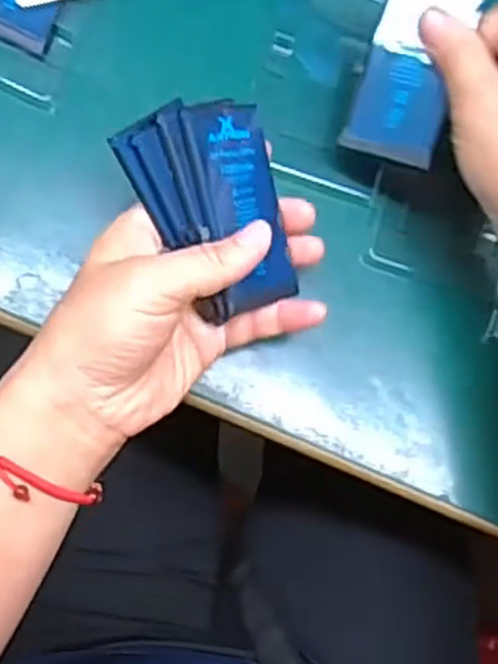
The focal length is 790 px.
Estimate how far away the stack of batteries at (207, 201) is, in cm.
34.0
